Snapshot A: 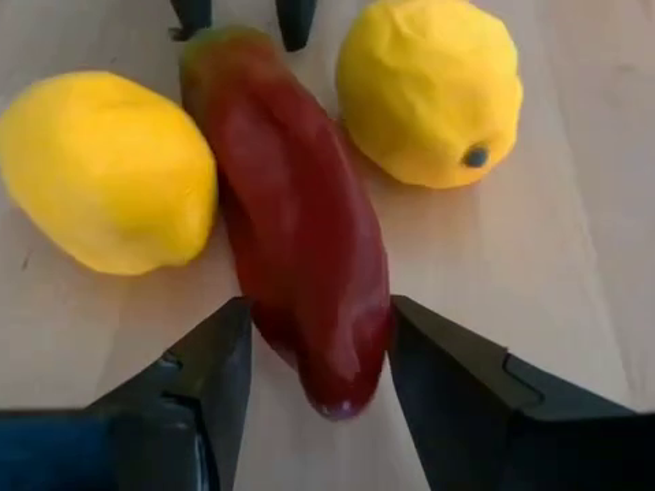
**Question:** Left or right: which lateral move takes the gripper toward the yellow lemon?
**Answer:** left

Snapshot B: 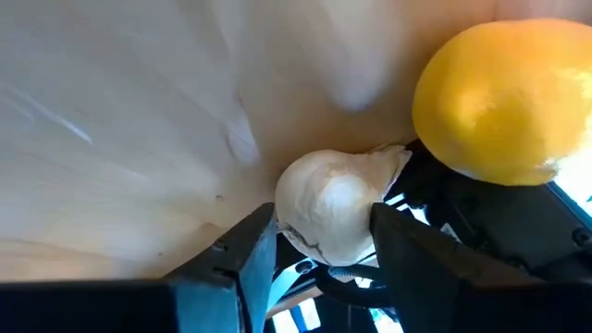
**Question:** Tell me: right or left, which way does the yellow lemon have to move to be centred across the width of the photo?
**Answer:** left

